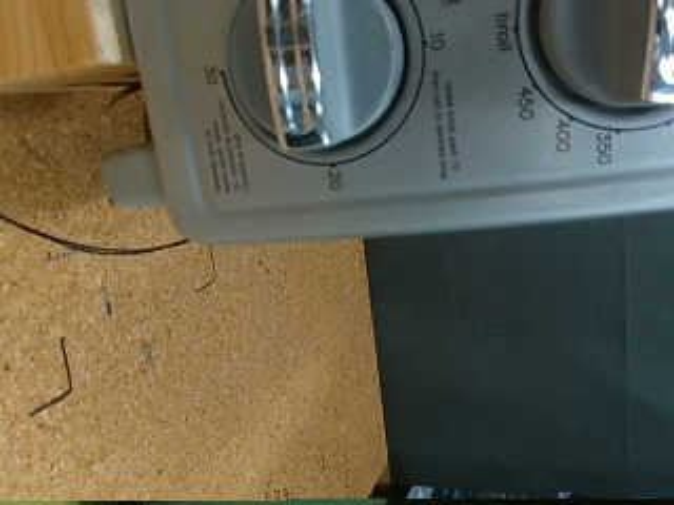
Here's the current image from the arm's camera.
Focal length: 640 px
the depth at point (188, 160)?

roughly 147 millimetres

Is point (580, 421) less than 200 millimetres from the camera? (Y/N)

N

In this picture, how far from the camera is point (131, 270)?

roughly 250 millimetres

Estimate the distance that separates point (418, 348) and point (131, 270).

roughly 318 millimetres

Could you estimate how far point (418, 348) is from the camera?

roughly 525 millimetres

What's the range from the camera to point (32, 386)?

roughly 203 millimetres

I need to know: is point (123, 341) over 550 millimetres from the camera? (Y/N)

N

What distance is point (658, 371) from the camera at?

roughly 467 millimetres

